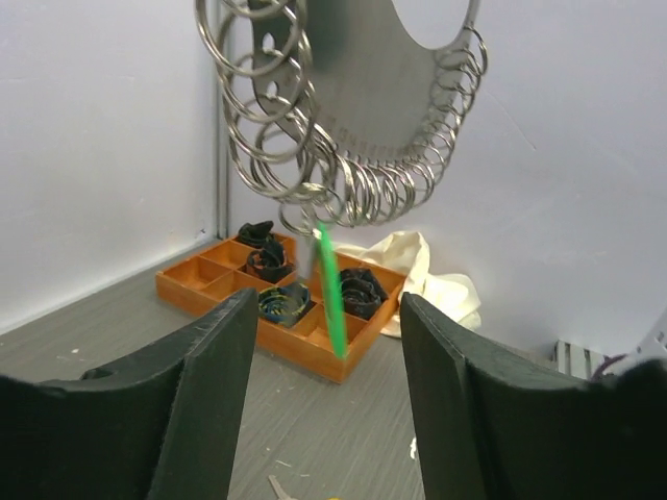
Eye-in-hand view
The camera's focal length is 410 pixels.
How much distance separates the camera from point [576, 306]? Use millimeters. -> 670 millimeters.
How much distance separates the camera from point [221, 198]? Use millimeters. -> 917 millimeters.
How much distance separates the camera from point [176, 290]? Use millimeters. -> 645 millimeters.
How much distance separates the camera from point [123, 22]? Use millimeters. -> 623 millimeters.
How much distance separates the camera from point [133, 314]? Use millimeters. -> 633 millimeters.
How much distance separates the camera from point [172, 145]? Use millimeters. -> 773 millimeters.
